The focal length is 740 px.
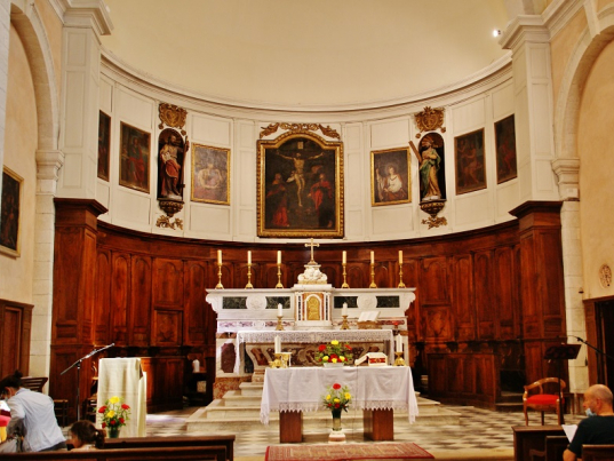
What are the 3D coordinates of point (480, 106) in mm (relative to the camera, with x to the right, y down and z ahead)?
(3979, -2827, 16898)

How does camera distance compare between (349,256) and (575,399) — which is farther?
(349,256)

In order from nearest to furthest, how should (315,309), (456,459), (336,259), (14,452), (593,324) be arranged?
(14,452) < (456,459) < (593,324) < (315,309) < (336,259)

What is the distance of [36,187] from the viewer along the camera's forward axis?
508 inches

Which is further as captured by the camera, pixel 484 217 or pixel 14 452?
pixel 484 217

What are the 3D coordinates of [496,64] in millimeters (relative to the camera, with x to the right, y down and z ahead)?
(4185, -3657, 16265)

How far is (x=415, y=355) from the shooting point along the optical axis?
17372 millimetres

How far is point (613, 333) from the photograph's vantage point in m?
12.9

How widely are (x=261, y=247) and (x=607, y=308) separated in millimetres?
8472

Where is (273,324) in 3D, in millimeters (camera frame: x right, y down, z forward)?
(-675, 1916, 15238)

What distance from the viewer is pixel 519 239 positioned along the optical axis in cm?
1506

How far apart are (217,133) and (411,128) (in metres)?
4.77

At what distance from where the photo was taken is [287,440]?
33.7 ft

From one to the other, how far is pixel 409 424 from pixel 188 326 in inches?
269

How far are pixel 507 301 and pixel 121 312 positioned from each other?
26.5 feet

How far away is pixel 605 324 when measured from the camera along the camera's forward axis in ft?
42.6

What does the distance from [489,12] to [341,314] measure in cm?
761

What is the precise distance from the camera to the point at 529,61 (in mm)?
14491

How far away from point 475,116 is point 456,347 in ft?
17.4

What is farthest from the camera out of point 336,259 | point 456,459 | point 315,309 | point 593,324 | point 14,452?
point 336,259

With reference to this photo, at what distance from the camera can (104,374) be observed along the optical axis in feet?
31.8

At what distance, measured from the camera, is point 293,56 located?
1876 cm

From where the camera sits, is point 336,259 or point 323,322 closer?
point 323,322
